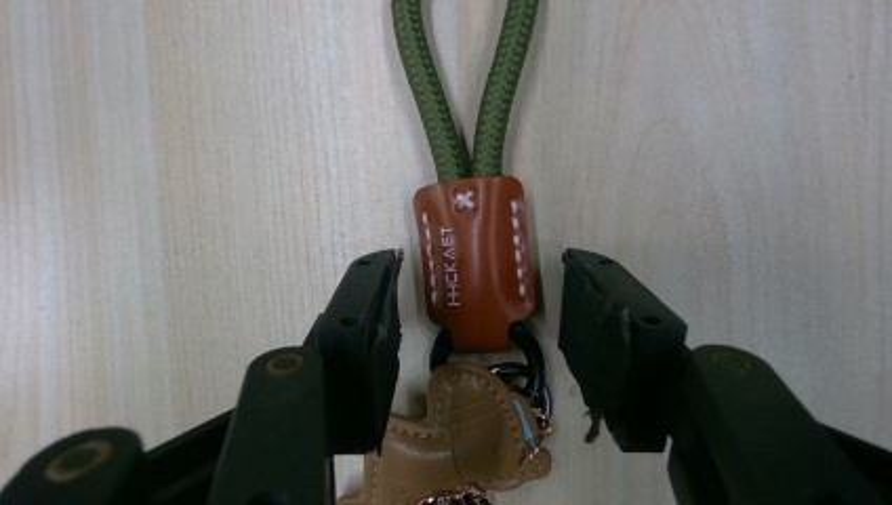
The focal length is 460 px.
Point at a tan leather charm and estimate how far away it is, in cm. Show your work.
Location: (470, 209)
Endpoints: (466, 179), (487, 350)
Size in pixels = √((487 - 466)² + (350 - 179)²) = 172 px
Actual size ≈ 3.8 cm
Distance from the camera = focal length × actual size / size in pixels = 460 × 3.8 / 172 = 10.2 cm
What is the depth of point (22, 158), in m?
0.122
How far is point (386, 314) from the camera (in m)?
0.082
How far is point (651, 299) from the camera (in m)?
0.075
